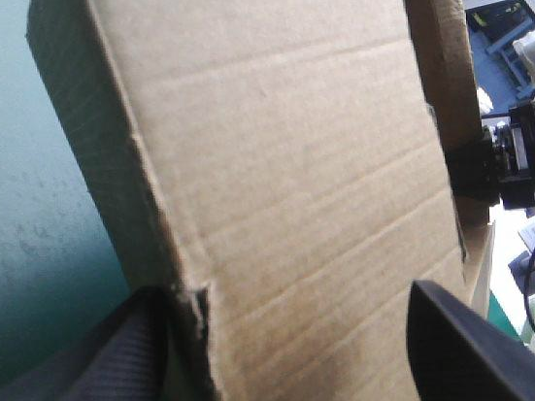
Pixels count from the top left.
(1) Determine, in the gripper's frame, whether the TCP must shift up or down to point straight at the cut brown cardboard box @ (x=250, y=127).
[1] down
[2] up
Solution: [2]
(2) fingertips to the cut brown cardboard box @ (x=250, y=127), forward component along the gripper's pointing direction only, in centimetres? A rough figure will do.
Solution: 1 centimetre
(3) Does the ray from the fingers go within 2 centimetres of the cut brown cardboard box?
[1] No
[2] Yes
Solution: [1]
